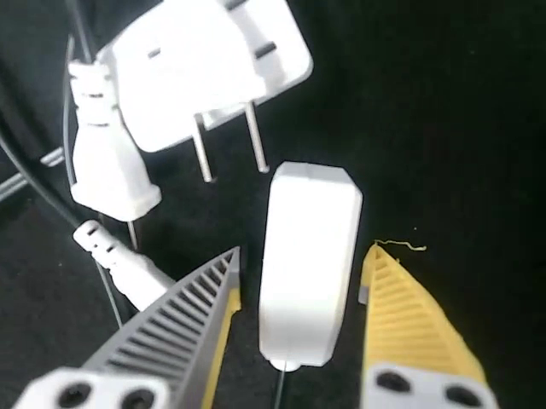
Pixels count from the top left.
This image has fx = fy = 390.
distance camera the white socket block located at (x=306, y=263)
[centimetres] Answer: 9.3 cm
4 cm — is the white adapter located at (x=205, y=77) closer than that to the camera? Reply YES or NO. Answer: NO
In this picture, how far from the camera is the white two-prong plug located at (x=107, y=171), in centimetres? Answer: 9.6 cm
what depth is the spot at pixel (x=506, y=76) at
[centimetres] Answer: 10.4 cm
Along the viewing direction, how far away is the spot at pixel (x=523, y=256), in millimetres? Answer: 116 mm
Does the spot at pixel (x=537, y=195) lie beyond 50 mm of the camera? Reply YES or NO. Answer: YES
